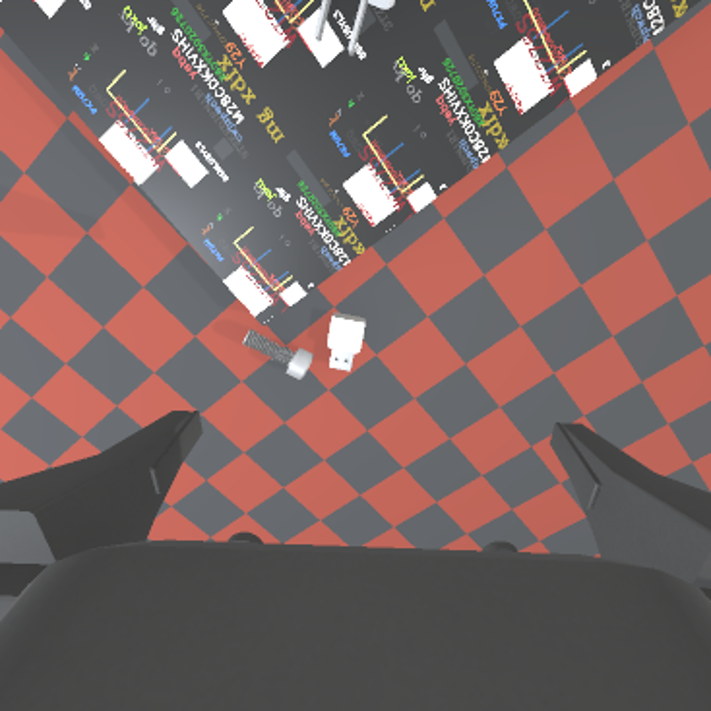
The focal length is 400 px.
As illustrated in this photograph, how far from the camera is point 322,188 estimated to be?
0.570 feet

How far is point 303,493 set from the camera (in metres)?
0.264

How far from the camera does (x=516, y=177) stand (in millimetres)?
180

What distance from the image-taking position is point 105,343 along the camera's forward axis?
0.229 metres

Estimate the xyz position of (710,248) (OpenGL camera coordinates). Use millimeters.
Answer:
(175, 52, -186)

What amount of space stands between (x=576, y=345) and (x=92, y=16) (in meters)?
0.259

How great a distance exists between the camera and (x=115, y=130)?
17.1 centimetres

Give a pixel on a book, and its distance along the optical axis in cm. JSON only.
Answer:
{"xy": [432, 80], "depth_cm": 15.5}

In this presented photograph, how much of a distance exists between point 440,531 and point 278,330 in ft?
0.574

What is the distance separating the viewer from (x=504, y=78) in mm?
153

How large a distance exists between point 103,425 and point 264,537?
0.127 metres

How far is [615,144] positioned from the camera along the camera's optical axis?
0.172m

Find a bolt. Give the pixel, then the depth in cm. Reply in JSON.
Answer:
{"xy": [281, 353], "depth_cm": 21.4}

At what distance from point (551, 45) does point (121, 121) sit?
0.573 feet

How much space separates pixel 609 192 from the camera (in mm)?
180

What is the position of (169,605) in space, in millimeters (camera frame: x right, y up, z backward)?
(-18, -25, -41)

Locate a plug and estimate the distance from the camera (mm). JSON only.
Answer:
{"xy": [345, 340], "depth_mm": 209}
